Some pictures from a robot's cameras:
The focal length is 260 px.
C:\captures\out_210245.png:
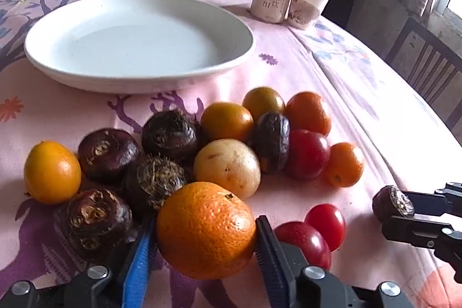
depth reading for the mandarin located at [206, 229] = 4.0 in
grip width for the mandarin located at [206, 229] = 1.7 in
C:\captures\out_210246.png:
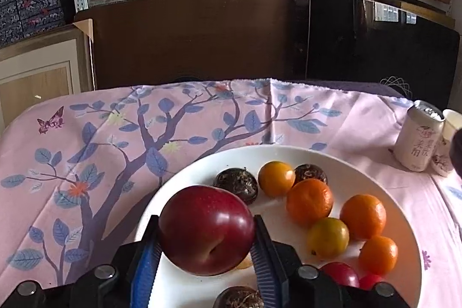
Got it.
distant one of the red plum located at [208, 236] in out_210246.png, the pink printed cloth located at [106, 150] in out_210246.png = the pink printed cloth
